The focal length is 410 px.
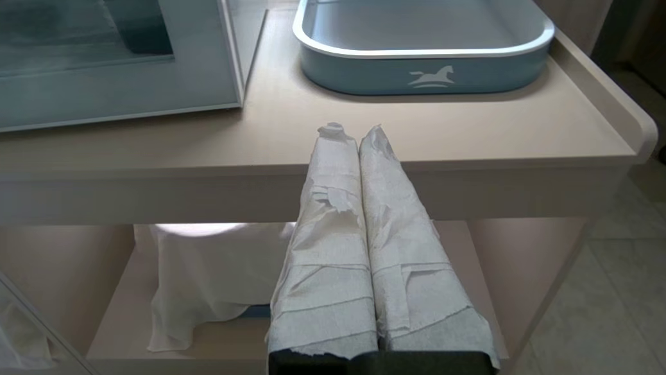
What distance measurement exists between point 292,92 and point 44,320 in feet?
1.960

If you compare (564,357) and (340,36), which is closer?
(340,36)

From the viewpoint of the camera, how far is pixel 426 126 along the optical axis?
48.6cm

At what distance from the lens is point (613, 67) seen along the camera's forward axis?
2.297m

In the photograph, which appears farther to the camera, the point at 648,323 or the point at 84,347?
the point at 648,323

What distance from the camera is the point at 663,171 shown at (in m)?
1.742

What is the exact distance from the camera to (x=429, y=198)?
0.484 meters

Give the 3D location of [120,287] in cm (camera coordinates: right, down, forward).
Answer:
(-47.6, 22.5, 91.7)

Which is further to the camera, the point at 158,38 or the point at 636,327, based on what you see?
the point at 636,327

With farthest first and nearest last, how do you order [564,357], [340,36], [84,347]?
[564,357] → [84,347] → [340,36]

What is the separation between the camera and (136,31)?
0.440 m

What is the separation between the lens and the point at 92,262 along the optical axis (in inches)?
32.80

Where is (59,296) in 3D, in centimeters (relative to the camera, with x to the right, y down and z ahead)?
(-49.8, 19.9, 74.1)

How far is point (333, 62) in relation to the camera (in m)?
0.522

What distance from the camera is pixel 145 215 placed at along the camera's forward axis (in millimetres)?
499

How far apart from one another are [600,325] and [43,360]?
151.1cm

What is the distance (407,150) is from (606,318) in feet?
4.183

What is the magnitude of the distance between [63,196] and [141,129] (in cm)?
11.8

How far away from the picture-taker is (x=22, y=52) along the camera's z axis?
451 mm

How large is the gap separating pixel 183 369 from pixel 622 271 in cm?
144.0

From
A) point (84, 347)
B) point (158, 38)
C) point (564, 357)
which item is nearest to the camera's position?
point (158, 38)

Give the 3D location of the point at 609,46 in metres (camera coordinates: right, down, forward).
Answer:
(1.475, -0.752, 2.223)

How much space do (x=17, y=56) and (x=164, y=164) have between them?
0.212 m
